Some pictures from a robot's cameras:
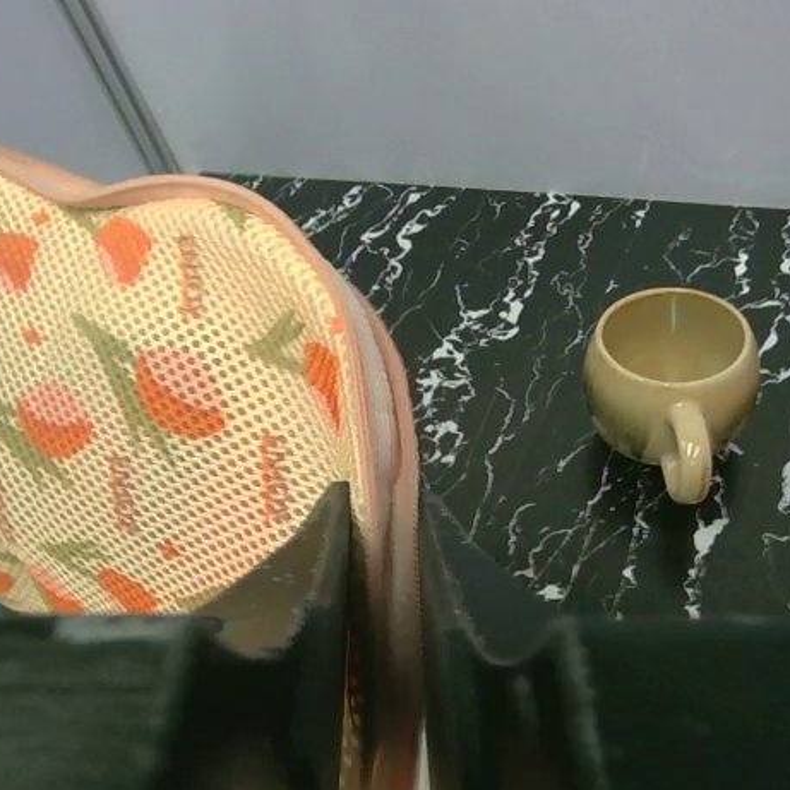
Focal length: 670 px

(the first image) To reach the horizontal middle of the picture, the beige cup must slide left.
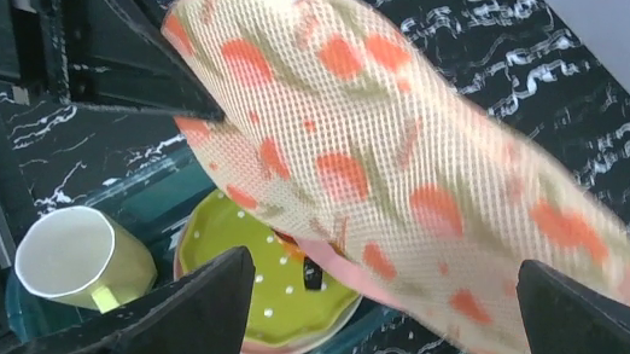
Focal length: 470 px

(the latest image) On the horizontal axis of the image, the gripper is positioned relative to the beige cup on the right.
